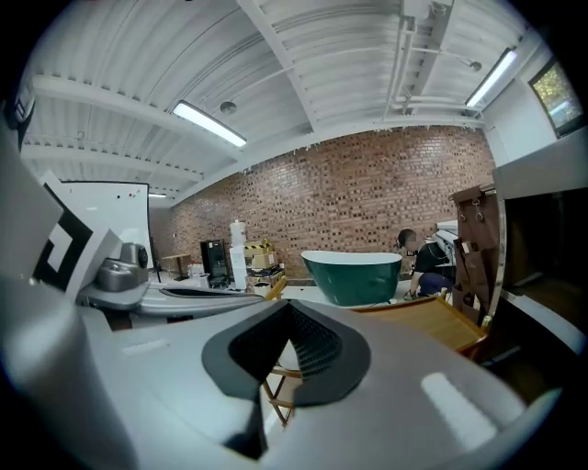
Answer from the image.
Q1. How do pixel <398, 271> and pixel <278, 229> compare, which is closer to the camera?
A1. Pixel <398, 271>

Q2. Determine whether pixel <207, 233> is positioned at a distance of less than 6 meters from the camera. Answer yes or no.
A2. Yes

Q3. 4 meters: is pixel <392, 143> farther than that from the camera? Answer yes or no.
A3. No

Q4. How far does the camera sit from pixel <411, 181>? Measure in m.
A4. 1.66 meters

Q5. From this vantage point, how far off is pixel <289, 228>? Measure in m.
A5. 2.44 meters

